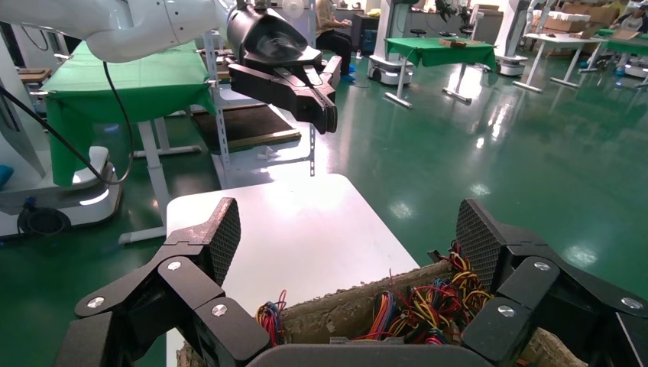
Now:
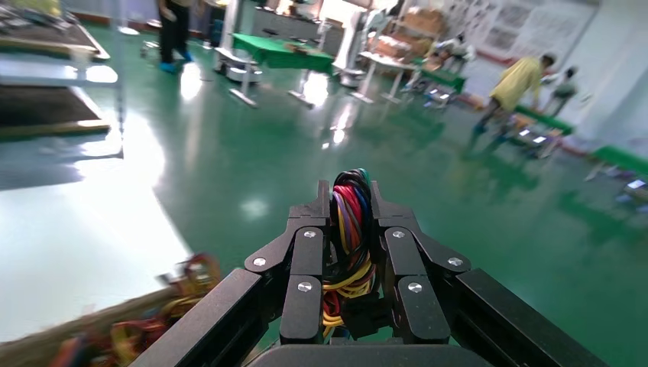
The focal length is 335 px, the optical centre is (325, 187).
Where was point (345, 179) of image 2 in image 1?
moved
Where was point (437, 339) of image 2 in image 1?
on the gripper
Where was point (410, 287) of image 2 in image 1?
on the gripper
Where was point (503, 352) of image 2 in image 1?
on the gripper
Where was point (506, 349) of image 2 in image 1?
on the gripper
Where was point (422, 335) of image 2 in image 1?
on the gripper
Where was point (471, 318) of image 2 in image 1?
on the gripper
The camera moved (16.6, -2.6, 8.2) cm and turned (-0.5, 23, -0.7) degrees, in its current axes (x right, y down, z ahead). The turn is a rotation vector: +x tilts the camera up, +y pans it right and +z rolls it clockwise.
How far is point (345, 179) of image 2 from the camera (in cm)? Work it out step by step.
In image 1: it moved, so can't triangulate
Depth by eye ≈ 15.0 cm
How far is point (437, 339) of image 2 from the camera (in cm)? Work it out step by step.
In image 1: it moves with the camera, so can't triangulate
Depth by eye ≈ 7.4 cm
